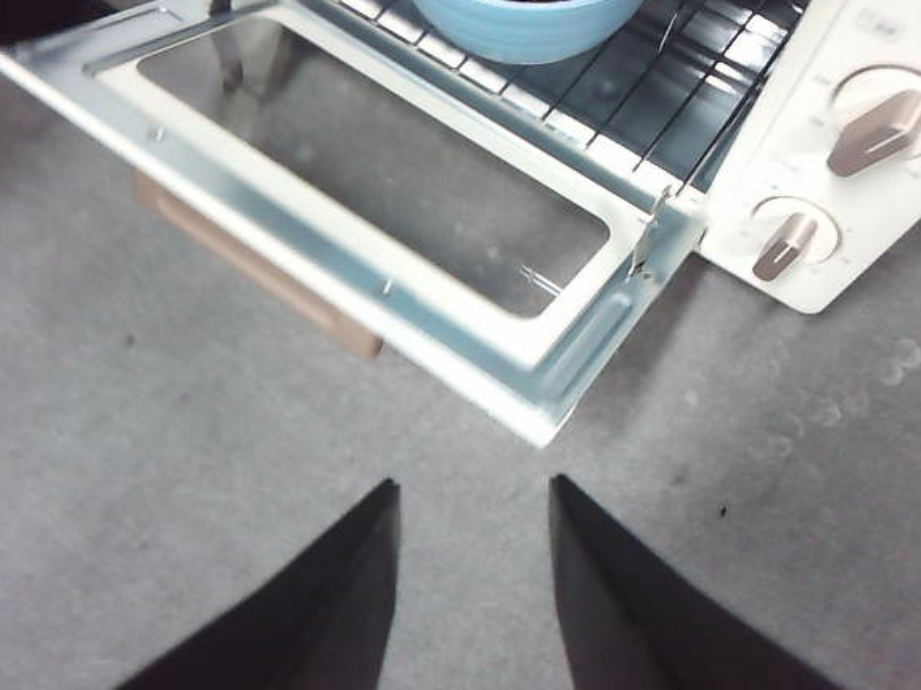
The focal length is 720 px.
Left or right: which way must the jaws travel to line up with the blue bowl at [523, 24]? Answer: Compared with the jaws, the blue bowl at [523, 24] is off to the right.
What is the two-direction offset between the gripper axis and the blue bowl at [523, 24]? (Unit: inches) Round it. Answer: The sideways and vertical offset from the gripper's axis to the blue bowl at [523, 24] is 1 inch to the right and 3 inches up.
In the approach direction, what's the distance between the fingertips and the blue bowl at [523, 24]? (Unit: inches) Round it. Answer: The fingertips would draw even with the blue bowl at [523, 24] after a forward move of 7 inches.
